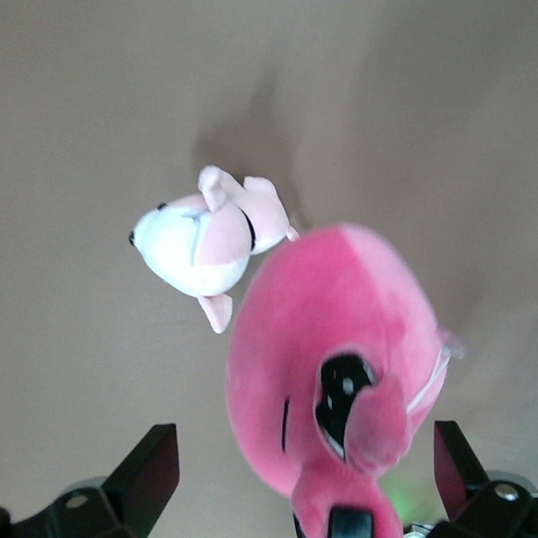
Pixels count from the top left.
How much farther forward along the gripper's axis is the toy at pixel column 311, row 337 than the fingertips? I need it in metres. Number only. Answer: 0.043
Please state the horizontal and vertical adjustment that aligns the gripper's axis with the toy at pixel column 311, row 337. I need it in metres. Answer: 0.000 to the right and 0.024 up
